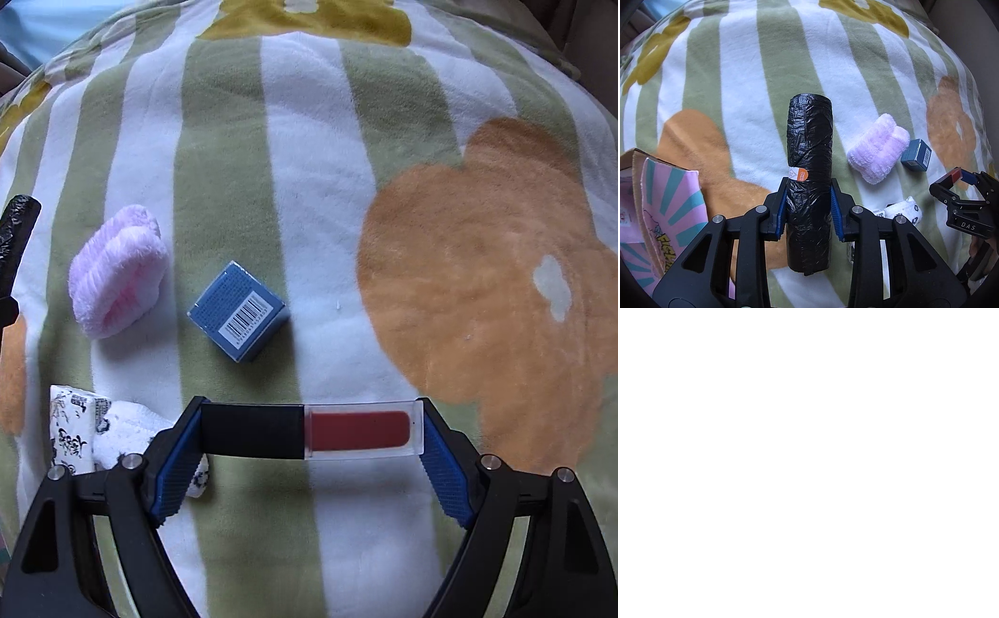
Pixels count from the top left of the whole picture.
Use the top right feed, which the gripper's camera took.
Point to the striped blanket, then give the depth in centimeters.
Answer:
[738,71], 14.5 centimeters

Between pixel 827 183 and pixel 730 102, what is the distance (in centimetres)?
13.3

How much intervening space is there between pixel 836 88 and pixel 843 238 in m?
0.157

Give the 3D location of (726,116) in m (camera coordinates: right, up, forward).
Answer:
(-0.091, 0.041, 0.139)

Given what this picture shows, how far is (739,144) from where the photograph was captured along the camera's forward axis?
13.9 centimetres

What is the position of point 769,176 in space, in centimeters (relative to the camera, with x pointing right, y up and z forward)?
(-4.0, -2.2, 14.2)

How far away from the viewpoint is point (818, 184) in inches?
3.73

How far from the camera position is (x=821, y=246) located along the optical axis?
89 millimetres

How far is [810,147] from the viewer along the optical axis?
9.9 cm

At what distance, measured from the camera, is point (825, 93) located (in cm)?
16.4

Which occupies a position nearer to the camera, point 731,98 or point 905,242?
point 905,242

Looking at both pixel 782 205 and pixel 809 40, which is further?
pixel 809 40

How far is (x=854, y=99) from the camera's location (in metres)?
0.165

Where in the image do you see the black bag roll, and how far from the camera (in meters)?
(809, 180), 0.094 meters

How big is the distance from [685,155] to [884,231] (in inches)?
8.22

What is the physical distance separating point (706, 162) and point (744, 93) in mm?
90

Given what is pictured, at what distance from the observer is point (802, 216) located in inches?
3.49

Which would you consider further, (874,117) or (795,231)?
(874,117)

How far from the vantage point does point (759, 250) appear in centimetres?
5.2
